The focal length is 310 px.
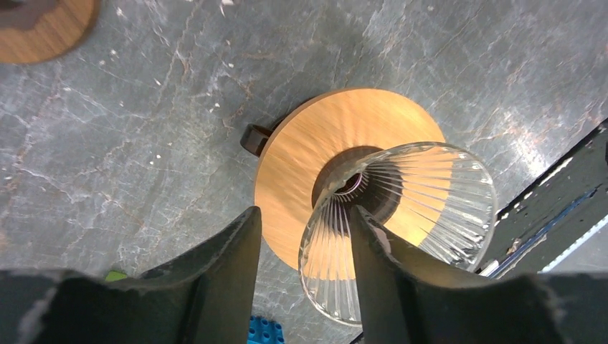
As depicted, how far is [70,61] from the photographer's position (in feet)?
0.68

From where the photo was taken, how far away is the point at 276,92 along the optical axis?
0.24 metres

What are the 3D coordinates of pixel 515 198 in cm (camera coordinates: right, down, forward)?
(22.9, 2.8, 34.1)

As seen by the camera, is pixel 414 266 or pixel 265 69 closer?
pixel 414 266

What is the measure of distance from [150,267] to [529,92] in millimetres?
388

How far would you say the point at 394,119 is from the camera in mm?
168

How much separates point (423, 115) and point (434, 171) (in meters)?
0.03

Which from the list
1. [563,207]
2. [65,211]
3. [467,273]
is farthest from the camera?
[563,207]

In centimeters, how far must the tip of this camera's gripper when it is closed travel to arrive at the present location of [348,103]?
6.0

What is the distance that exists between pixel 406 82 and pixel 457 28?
2.37 inches

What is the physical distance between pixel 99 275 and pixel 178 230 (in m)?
0.08

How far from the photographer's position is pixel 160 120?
0.758 feet

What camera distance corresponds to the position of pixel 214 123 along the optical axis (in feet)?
0.79

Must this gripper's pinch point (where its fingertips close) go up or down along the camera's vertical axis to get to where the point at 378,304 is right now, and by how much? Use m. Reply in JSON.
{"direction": "down", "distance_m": 0.019}

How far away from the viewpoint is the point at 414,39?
0.25m

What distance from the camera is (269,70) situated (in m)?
0.24

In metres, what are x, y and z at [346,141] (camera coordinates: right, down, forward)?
(0.020, -0.017, 0.167)

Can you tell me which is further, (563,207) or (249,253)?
(563,207)

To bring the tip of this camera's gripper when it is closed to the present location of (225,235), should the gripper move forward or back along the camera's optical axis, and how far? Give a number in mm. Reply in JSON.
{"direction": "back", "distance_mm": 46}

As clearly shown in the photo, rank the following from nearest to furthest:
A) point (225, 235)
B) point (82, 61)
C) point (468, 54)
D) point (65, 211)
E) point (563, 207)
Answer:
point (225, 235), point (82, 61), point (65, 211), point (468, 54), point (563, 207)

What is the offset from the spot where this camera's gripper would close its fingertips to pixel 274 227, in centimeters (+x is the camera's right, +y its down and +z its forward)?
(-1.8, 1.2, 2.5)

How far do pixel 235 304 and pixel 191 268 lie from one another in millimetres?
24

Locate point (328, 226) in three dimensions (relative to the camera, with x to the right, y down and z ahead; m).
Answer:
(0.011, 0.032, 0.184)

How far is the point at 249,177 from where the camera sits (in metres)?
0.26

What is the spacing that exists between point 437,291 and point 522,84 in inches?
12.64

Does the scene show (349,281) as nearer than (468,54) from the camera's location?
Yes

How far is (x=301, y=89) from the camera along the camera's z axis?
0.25 metres
